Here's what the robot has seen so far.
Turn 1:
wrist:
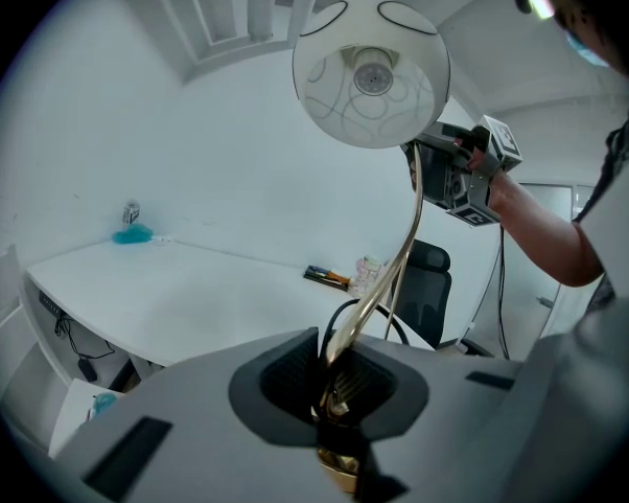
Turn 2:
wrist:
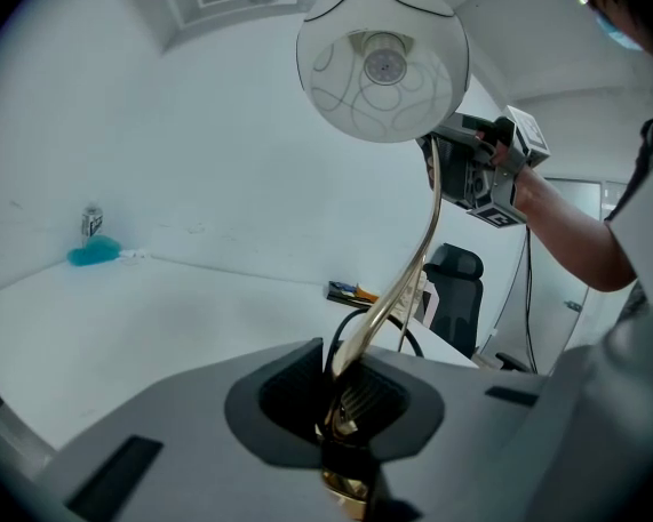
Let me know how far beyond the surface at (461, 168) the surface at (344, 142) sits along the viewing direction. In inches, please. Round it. That's about 15 inches.
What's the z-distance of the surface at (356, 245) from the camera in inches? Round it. Approximately 28 inches.
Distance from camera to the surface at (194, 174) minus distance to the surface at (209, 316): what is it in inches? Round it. Estimated 5 inches.
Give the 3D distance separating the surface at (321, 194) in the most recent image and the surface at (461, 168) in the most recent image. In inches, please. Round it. They're about 19 inches apart.
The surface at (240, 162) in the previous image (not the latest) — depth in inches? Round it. I'd estimate 25 inches.
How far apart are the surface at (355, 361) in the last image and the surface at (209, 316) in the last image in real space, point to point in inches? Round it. 15 inches or so.
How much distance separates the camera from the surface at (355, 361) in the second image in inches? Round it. Estimated at 3 inches.
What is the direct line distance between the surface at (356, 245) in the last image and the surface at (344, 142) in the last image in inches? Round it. Roughly 16 inches.
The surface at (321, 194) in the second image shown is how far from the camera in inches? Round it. Maybe 24 inches.
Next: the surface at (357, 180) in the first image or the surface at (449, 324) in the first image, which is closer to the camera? Going with the surface at (357, 180) in the first image.
